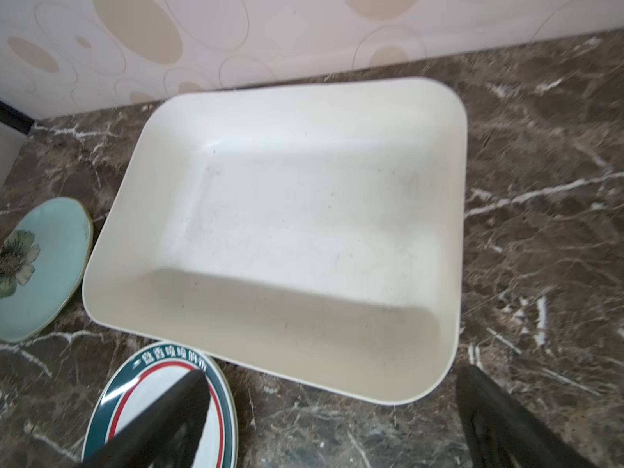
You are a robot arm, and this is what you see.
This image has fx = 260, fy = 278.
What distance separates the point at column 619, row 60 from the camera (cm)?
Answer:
25 cm
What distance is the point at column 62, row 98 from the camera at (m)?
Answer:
0.55 m
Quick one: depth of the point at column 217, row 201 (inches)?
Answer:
14 in
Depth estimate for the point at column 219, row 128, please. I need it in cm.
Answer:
35 cm
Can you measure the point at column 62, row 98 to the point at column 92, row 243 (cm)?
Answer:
32 cm
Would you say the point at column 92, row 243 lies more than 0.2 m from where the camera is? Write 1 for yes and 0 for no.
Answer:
1
